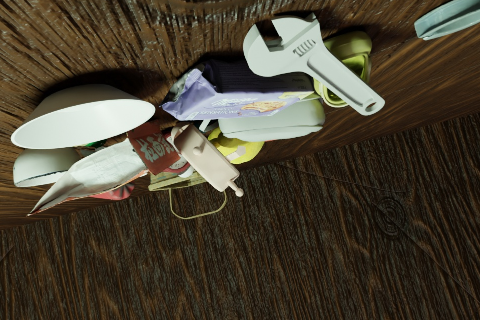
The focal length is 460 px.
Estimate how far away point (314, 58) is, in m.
0.556
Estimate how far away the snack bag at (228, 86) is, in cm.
61.3
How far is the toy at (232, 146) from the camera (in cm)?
98.3
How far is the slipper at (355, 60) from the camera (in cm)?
64.6
